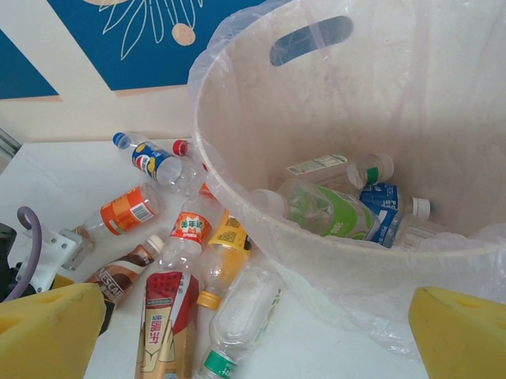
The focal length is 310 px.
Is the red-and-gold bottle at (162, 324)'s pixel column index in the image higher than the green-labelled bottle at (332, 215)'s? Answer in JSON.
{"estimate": "no"}
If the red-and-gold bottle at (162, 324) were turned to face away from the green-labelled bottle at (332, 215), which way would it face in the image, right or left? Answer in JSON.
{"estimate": "left"}
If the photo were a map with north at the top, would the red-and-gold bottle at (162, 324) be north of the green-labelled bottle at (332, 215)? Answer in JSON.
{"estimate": "no"}
